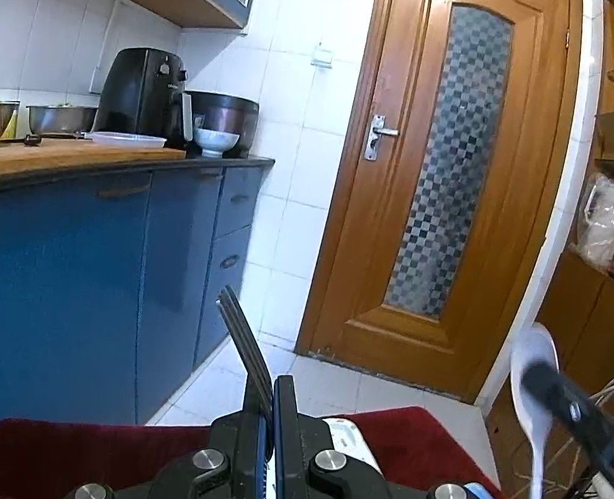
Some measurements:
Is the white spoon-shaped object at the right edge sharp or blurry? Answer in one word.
Blurry

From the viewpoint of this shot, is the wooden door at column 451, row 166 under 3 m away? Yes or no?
Yes.

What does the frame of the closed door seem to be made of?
It seems to be made of brown wood.

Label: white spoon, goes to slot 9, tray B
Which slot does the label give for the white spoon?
Slot 9

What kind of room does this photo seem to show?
It seems to be a kitchen with white tiled walls.

